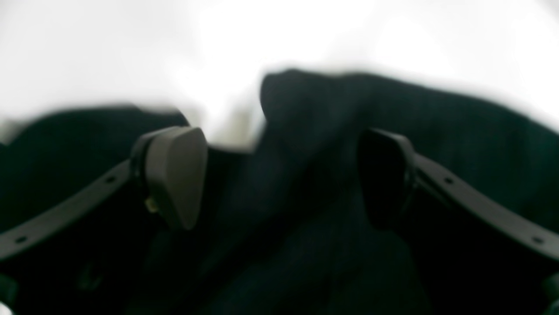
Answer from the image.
pixel <82, 99> depth (from camera) (centimetres): 17.0
camera-to-pixel <66, 38> distance (centimetres): 17.9
depth of pixel <112, 15> (centimetres): 18.7
